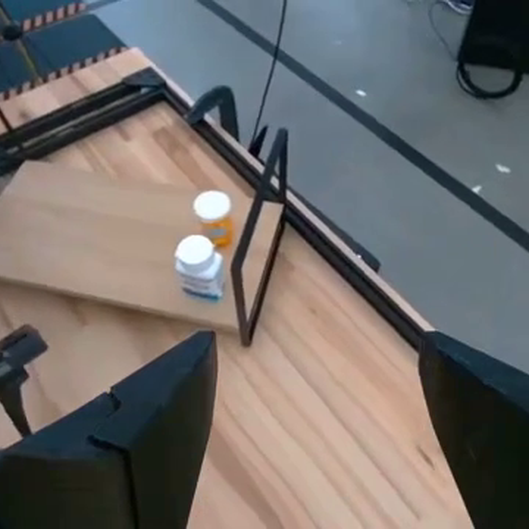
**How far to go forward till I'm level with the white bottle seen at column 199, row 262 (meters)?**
0.390

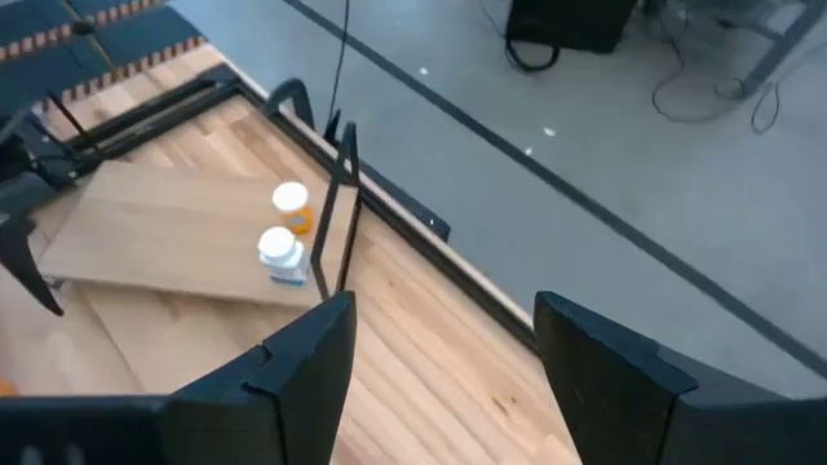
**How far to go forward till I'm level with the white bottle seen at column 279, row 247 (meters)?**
0.355

